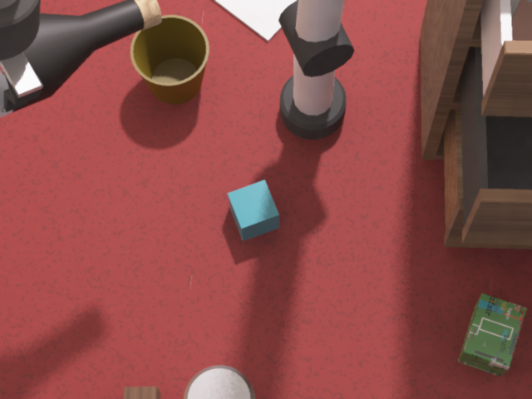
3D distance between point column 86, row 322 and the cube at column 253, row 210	0.21m
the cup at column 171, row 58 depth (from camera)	1.35m
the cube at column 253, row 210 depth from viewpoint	1.25m
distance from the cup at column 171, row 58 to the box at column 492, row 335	0.47m
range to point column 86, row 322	1.25m
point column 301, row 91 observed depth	1.24m
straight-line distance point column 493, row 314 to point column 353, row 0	0.41m
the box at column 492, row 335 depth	1.19m
